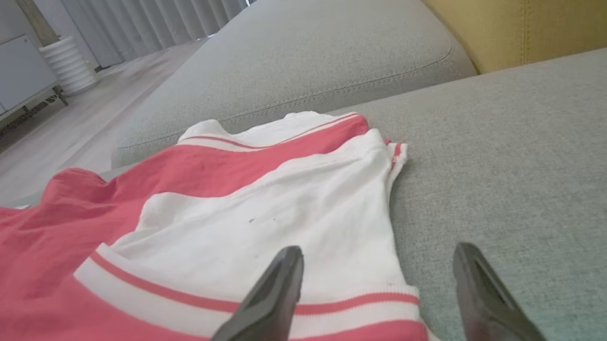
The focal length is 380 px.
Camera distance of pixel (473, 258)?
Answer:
Around 8.9 cm.
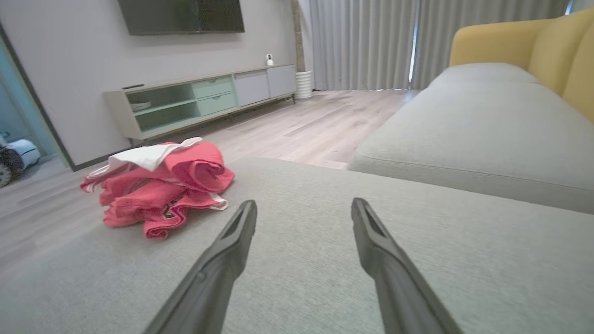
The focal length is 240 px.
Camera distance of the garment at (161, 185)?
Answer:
Around 34.0 cm.
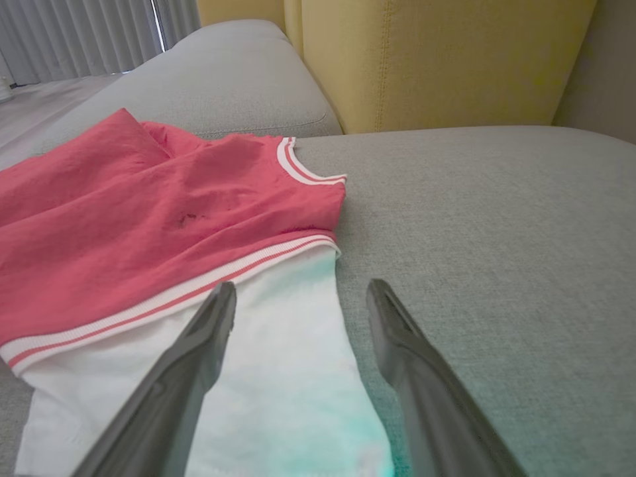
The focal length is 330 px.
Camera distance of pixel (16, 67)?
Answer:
Around 298.8 cm.
